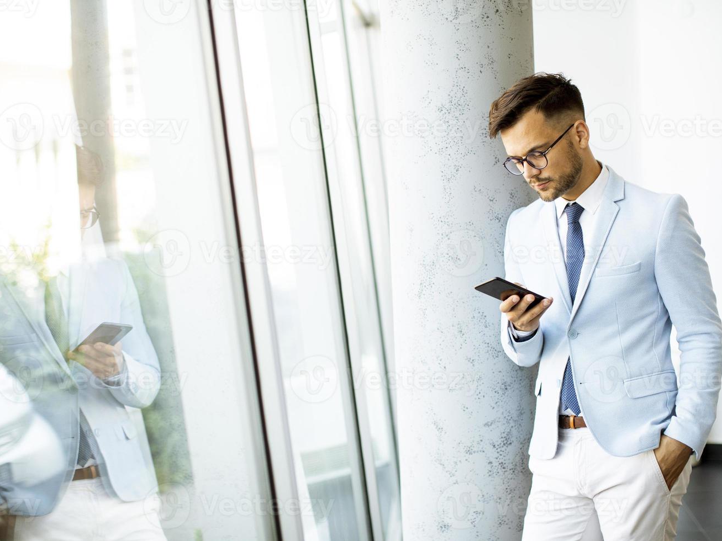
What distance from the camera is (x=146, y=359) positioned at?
1.47 metres

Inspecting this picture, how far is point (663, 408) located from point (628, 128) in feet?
12.9

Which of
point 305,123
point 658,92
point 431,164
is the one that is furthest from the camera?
point 658,92

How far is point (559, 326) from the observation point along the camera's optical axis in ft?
5.78

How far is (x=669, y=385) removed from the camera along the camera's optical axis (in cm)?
163

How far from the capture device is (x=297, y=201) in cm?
232

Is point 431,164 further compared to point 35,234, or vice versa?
point 431,164

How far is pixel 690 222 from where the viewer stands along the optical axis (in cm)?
162

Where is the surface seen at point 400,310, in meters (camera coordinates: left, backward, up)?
(-0.13, -2.06, -0.13)

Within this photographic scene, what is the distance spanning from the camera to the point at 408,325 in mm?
2036

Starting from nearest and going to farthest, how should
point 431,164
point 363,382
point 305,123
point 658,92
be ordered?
point 431,164 → point 305,123 → point 363,382 → point 658,92

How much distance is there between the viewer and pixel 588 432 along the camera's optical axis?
5.47ft

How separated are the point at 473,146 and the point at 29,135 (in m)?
1.26

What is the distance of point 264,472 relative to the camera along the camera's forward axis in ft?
6.08

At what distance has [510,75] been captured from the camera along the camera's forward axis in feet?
6.53

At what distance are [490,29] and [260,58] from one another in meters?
0.76

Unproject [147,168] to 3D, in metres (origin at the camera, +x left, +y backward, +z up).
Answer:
(0.51, -1.48, 0.25)

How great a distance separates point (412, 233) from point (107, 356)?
1.01 meters

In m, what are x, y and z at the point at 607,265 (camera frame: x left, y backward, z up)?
(-0.65, -1.65, 0.01)

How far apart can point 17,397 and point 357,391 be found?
5.84ft

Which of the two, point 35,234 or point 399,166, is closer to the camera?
point 35,234

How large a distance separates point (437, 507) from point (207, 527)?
779mm

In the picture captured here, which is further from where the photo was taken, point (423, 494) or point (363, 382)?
point (363, 382)
